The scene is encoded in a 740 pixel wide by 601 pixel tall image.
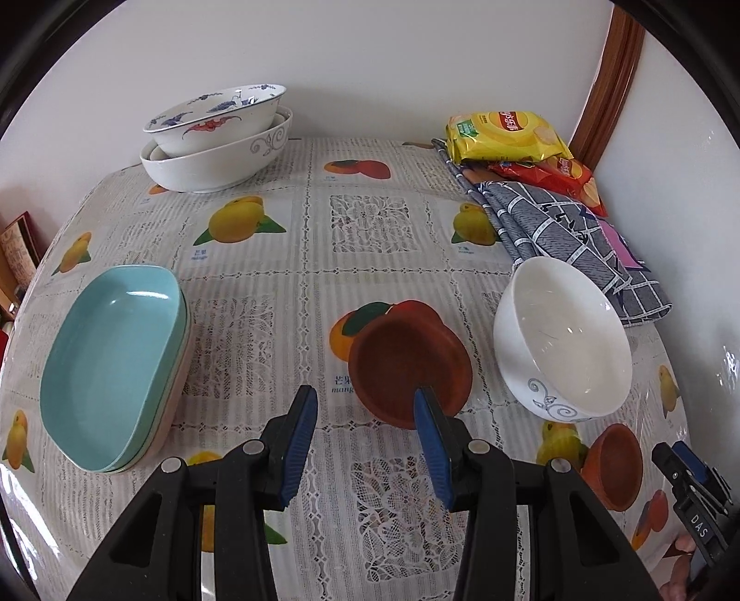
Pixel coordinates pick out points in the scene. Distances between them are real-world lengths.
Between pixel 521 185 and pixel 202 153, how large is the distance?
34.8 cm

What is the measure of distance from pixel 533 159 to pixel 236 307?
408 mm

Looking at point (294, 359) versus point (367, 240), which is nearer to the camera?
point (294, 359)

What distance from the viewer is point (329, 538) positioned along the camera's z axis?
0.124m

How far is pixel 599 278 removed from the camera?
0.182 metres

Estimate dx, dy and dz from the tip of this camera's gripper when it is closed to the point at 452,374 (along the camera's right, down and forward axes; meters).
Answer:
(0.051, -0.004, 0.030)

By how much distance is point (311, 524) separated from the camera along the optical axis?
0.128 meters

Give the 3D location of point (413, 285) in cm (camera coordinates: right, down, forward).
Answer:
(3.8, -3.0, 22.6)

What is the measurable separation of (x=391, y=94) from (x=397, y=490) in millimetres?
501

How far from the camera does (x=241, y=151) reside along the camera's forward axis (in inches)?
8.79

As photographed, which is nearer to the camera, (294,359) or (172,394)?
(172,394)

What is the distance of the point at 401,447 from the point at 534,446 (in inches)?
3.92

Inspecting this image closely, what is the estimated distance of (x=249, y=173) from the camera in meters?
0.262

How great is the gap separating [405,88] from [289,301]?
1.306ft

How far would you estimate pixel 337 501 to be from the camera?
137mm

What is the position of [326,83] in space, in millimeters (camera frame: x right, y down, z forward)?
(-59, -360, 315)

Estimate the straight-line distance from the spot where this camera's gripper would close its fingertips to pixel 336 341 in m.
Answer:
0.068

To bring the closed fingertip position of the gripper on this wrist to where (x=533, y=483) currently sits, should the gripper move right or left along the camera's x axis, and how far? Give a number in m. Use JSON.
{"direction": "right", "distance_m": 0.050}

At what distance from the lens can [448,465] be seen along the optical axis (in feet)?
0.234

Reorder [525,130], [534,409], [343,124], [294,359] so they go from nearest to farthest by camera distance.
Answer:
[534,409], [294,359], [525,130], [343,124]

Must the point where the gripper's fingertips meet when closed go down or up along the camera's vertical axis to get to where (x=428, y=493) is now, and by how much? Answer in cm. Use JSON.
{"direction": "down", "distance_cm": 6.7}

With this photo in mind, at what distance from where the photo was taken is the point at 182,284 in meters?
0.203

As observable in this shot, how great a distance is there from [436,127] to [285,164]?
0.897 ft

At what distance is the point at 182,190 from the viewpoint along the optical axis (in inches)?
9.46

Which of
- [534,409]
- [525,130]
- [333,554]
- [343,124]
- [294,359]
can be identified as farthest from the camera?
[343,124]

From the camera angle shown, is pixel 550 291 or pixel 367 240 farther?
pixel 367 240

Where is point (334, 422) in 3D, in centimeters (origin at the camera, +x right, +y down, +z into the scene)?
(-1.9, 6.0, 16.3)
